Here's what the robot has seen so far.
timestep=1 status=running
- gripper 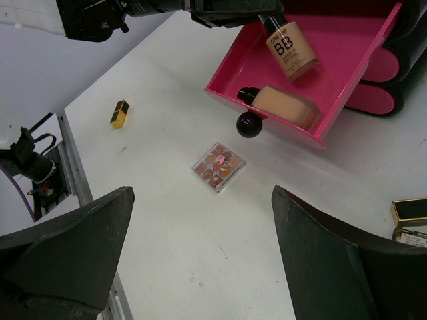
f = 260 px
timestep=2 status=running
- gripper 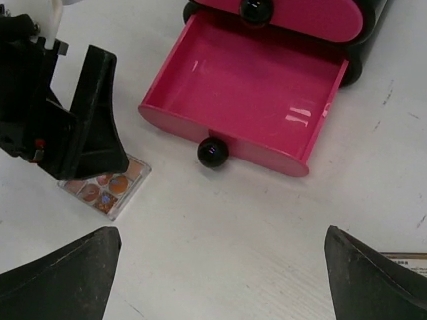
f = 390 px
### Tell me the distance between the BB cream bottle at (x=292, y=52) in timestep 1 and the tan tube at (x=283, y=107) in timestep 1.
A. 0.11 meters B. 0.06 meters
B. 0.06 meters

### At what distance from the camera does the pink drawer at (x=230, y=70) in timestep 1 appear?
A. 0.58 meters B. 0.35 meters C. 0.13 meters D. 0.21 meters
B. 0.35 meters

